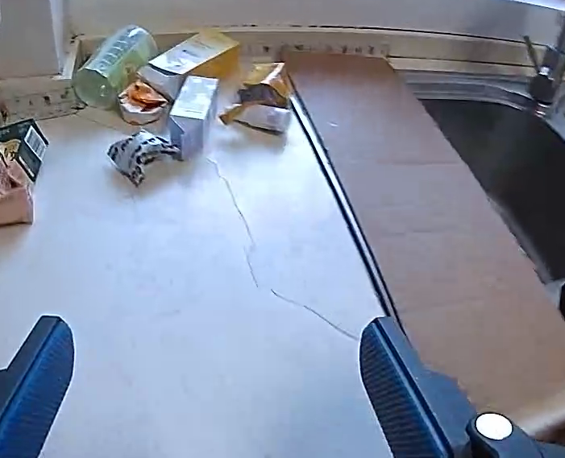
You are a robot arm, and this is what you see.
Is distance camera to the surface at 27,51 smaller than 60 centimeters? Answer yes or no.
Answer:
yes
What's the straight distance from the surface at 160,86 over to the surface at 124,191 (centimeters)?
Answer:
15
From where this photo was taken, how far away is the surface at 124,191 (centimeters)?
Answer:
44
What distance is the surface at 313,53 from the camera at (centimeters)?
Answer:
66
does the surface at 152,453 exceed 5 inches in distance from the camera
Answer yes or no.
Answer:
yes
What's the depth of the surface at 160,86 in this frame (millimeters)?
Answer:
522
